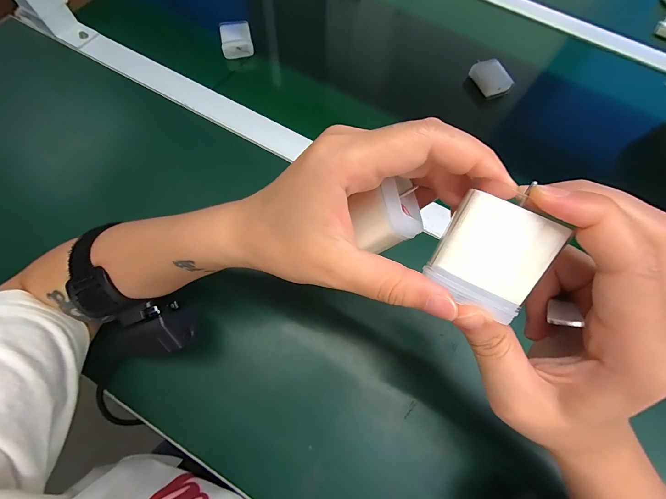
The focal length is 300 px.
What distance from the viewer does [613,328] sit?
0.112 metres

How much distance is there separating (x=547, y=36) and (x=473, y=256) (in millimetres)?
2411

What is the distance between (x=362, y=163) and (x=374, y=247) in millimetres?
47

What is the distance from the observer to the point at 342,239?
0.453ft

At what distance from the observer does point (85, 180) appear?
0.712m

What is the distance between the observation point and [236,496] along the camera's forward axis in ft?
0.791

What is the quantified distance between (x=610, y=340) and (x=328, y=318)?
0.226m

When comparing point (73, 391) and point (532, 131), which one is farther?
point (532, 131)

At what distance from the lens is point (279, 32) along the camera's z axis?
1.617 m

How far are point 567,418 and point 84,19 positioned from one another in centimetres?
72.8

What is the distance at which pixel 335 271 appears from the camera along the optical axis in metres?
0.138

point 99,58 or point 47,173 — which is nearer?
point 99,58

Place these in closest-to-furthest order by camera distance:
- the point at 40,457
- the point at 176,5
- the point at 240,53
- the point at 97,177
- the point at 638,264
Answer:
1. the point at 638,264
2. the point at 40,457
3. the point at 240,53
4. the point at 176,5
5. the point at 97,177

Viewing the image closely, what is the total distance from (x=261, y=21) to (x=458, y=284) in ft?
2.969

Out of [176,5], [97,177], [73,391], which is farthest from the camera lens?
[97,177]

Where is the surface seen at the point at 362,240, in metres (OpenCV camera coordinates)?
(0.015, -0.004, 0.155)

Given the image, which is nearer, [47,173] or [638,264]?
[638,264]

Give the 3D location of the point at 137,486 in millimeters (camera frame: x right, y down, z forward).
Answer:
(-142, 173, 219)

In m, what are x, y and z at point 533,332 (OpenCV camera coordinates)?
(0.107, 0.044, 0.161)

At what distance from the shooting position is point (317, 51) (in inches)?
66.59

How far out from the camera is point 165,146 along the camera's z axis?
764 mm

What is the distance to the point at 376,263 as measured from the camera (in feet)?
0.431

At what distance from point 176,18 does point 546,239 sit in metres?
0.837
